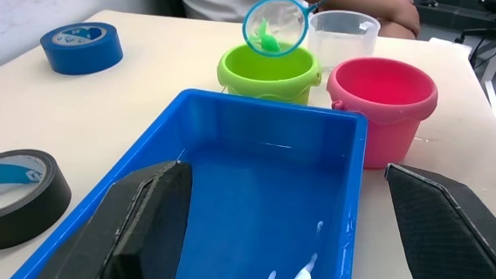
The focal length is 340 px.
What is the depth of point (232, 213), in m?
0.298
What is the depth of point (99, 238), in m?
0.058
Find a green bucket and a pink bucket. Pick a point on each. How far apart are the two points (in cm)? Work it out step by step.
Green bucket: pixel (292, 80), depth ≈ 33.5 cm
Pink bucket: pixel (385, 89), depth ≈ 38.3 cm
Difference in the image plane ≈ 10.7 cm
Depth difference = 38.3 − 33.5 = 4.8 cm
Total distance = √(difference in the image plane² + depth difference²) = √(10.7² + 4.8²) = 11.7 cm
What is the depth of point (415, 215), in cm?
8.3
